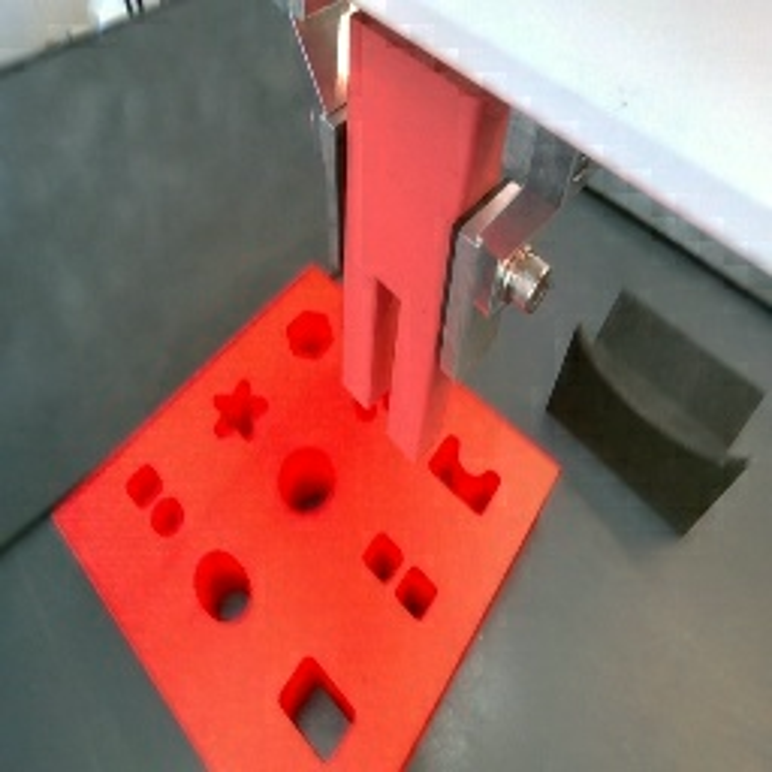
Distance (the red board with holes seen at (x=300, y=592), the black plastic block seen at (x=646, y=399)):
30.5 centimetres
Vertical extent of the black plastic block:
6.5 centimetres
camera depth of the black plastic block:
39.0 centimetres
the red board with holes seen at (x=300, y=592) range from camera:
27.1 centimetres
